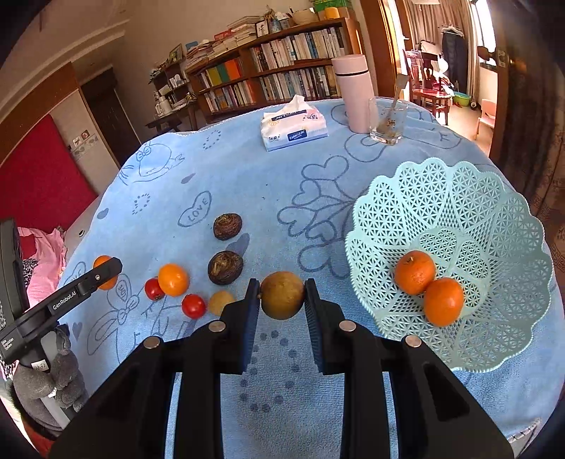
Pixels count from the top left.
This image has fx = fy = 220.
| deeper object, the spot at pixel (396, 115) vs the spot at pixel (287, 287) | The spot at pixel (396, 115). |
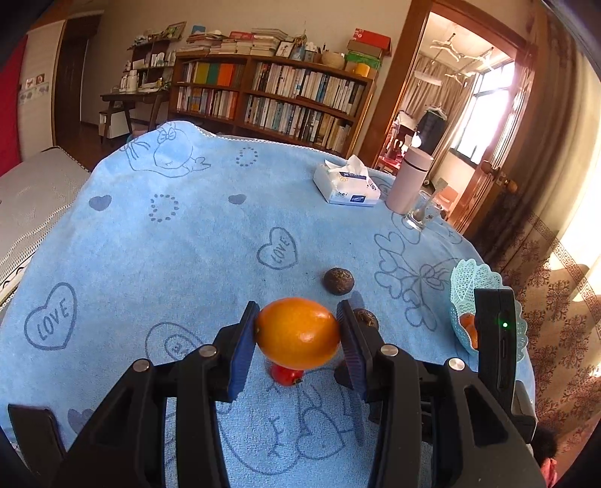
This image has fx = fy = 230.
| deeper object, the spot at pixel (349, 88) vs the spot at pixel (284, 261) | The spot at pixel (349, 88). |
